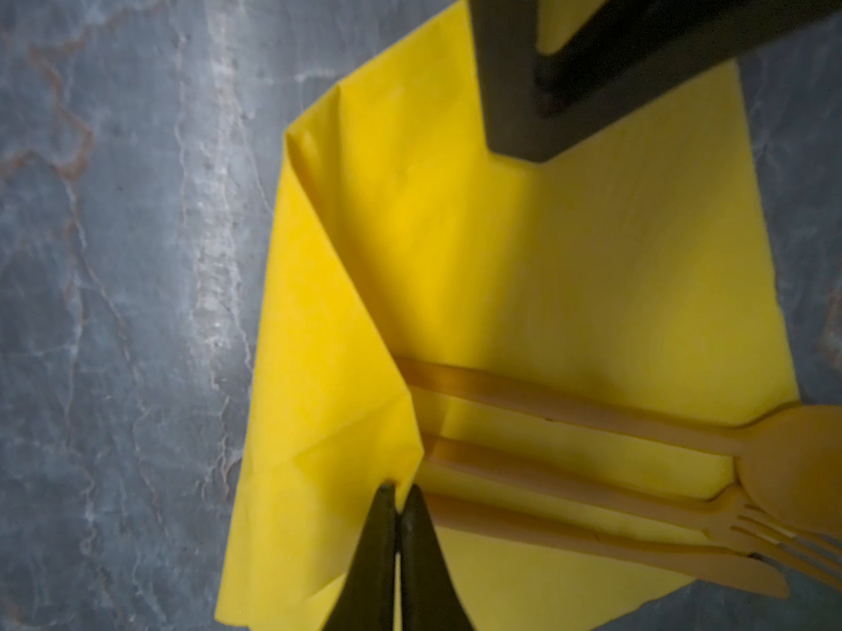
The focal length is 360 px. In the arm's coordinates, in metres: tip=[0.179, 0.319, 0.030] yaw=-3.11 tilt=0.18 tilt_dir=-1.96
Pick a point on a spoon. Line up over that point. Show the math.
Spoon: at (815, 456)
Spot straight below the gripper: (386, 454)
Offset right in the picture ≈ 0.135 m
Offset up in the picture ≈ 0.000 m
Picture right, in the arm's axes = (cos(yaw), sin(yaw)) = (cos(-3.11), sin(-3.11)) = (-1.000, -0.032)
Picture up, in the arm's axes = (-sin(yaw), cos(yaw)) = (0.032, -1.000)
Move = offset right · picture right + offset up · picture up = 0.135 · (-1.000, -0.032) + 0.000 · (0.032, -1.000) = (-0.135, -0.004) m
New position = tip + move = (0.179, 0.319) + (-0.135, -0.004) = (0.044, 0.315) m
Length of the move = √((-0.135)² + (-0.004)²) = 0.135 m
Lined up already (within 0.02 m)? 0.135 ≥ 0.02, so no
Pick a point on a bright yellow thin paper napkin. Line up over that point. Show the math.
Bright yellow thin paper napkin: at (580, 274)
Spot straight below the gripper: (386, 454)
Offset right in the picture ≈ 0.055 m
Offset up in the picture ≈ 0.054 m
Picture right, in the arm's axes = (cos(yaw), sin(yaw)) = (cos(-3.11), sin(-3.11)) = (-1.000, -0.032)
Picture up, in the arm's axes = (-sin(yaw), cos(yaw)) = (0.032, -1.000)
Move = offset right · picture right + offset up · picture up = 0.055 · (-1.000, -0.032) + 0.054 · (0.032, -1.000) = (-0.053, -0.056) m
New position = tip + move = (0.179, 0.319) + (-0.053, -0.056) = (0.126, 0.263) m
Length of the move = √((-0.053)² + (-0.056)²) = 0.077 m
Lined up already (within 0.02 m)? 0.077 ≥ 0.02, so no
